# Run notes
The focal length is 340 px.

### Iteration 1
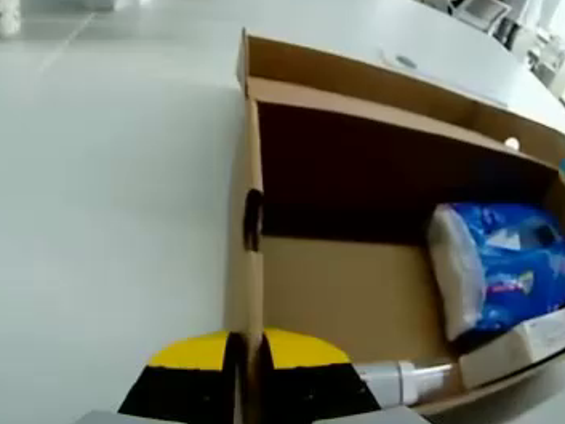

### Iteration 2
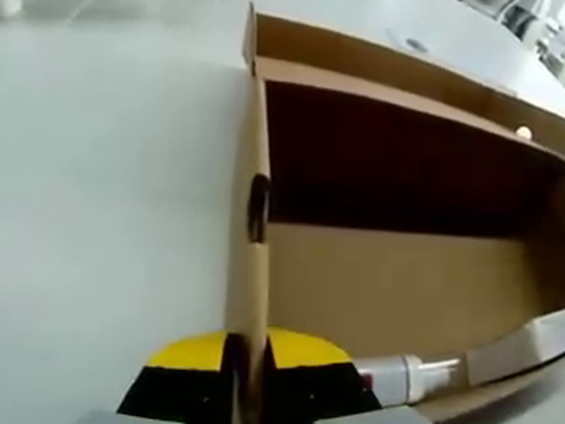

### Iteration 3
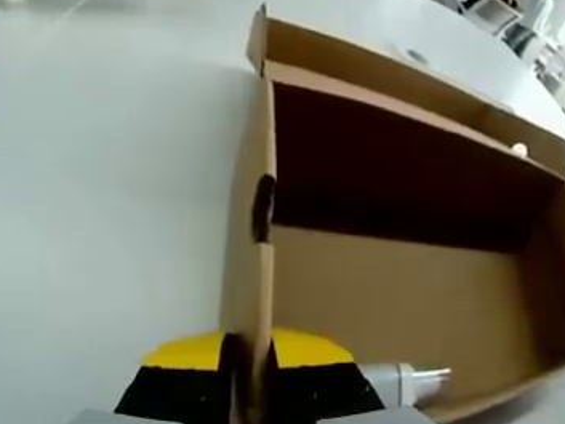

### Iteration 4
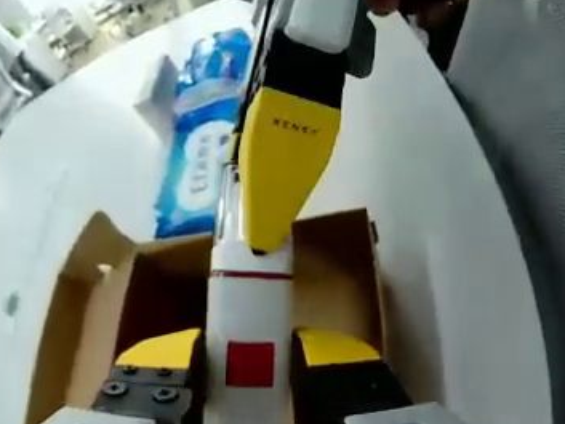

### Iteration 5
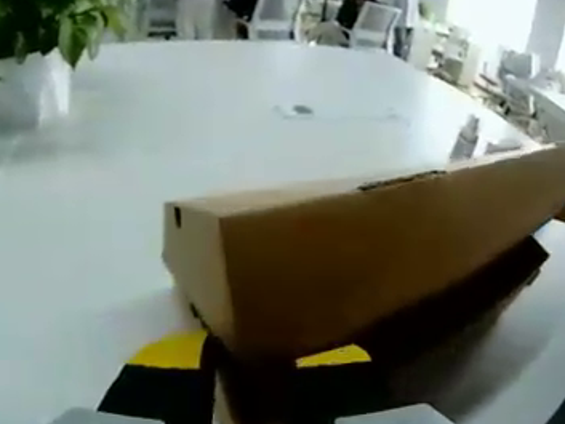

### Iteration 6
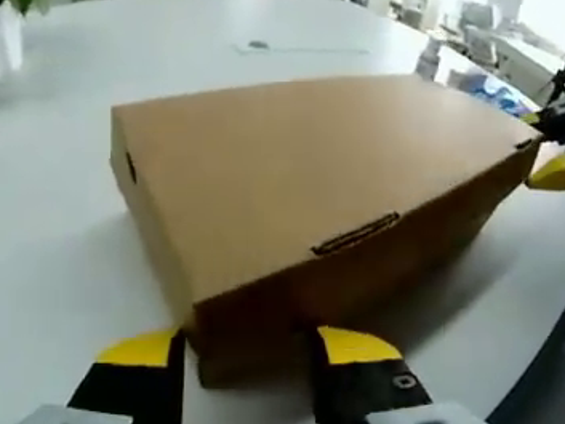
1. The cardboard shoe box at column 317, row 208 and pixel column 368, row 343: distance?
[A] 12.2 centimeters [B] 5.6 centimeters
[B] 5.6 centimeters
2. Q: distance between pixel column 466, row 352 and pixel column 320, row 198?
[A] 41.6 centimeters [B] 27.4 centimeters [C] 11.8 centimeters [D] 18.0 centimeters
[D] 18.0 centimeters
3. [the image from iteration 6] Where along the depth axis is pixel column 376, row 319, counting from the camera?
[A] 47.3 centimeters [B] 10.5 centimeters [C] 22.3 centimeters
[C] 22.3 centimeters
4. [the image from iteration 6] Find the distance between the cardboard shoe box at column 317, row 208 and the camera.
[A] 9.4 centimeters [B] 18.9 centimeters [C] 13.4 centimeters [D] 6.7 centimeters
[C] 13.4 centimeters
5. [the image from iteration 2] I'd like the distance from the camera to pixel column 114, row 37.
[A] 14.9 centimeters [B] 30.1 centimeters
[B] 30.1 centimeters
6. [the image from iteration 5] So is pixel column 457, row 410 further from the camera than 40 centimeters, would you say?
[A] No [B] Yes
[A] No
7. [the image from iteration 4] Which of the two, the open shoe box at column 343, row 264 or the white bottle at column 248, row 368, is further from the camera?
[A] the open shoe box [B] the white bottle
[A] the open shoe box
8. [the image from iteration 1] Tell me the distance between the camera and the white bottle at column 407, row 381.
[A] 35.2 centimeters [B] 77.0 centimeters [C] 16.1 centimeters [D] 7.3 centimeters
[C] 16.1 centimeters
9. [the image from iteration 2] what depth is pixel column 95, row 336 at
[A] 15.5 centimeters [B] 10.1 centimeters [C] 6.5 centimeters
[A] 15.5 centimeters
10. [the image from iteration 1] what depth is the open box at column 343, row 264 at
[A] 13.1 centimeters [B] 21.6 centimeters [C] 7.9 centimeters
[B] 21.6 centimeters
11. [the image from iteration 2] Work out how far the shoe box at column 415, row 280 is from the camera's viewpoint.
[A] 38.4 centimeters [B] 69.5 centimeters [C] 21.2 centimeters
[C] 21.2 centimeters
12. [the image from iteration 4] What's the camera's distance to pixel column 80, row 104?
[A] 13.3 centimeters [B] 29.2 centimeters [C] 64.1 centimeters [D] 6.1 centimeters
[C] 64.1 centimeters
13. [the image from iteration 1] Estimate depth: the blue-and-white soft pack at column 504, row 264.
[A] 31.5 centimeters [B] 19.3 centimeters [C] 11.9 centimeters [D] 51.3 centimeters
[B] 19.3 centimeters
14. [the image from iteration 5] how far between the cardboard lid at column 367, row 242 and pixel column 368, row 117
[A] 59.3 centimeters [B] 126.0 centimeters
[A] 59.3 centimeters
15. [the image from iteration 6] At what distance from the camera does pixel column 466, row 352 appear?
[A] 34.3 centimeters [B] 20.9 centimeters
[B] 20.9 centimeters
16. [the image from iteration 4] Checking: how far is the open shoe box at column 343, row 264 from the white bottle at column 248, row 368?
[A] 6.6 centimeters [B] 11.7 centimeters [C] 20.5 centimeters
[B] 11.7 centimeters
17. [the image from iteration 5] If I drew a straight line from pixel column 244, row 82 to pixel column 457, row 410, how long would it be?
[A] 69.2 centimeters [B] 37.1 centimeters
[A] 69.2 centimeters
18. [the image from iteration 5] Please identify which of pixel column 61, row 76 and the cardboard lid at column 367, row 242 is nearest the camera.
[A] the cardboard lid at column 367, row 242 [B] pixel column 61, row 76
[A] the cardboard lid at column 367, row 242
